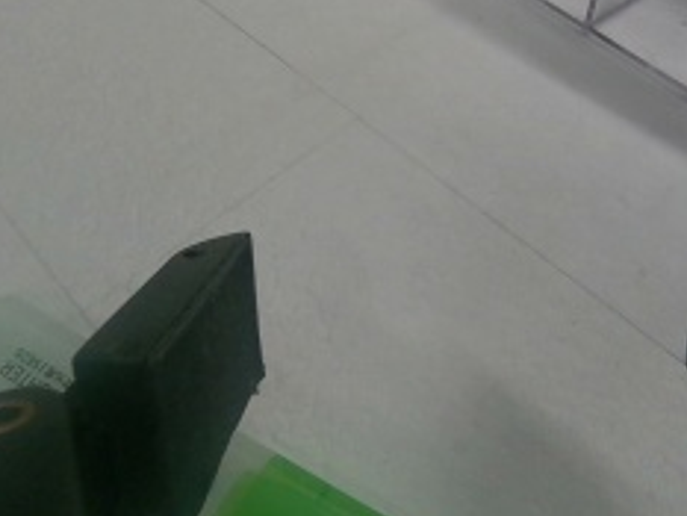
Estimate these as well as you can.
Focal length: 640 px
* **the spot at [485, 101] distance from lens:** 0.194 meters.
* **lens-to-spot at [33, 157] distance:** 0.199 meters.
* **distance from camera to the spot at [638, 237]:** 0.163 meters.
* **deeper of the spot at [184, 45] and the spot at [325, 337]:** The spot at [184, 45].
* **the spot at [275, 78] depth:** 0.208 meters.
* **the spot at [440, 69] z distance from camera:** 0.204 meters.
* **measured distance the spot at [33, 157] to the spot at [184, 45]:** 0.060 meters.
